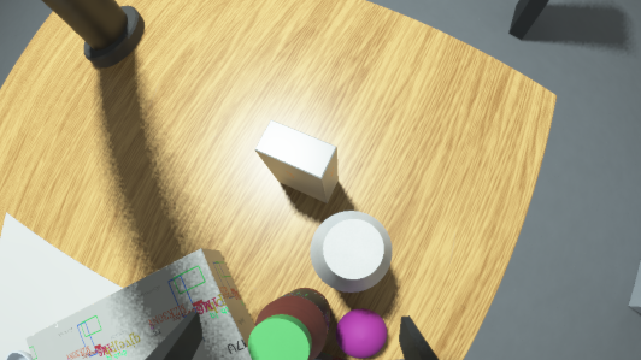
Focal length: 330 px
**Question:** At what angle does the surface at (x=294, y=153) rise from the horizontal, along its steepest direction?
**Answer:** 0°

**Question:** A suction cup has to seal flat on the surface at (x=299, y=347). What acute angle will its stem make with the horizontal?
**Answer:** 90°

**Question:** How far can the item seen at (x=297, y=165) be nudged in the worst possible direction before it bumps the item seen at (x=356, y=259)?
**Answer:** 2.2 cm

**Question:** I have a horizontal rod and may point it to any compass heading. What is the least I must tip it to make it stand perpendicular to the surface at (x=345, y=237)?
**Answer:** 90°

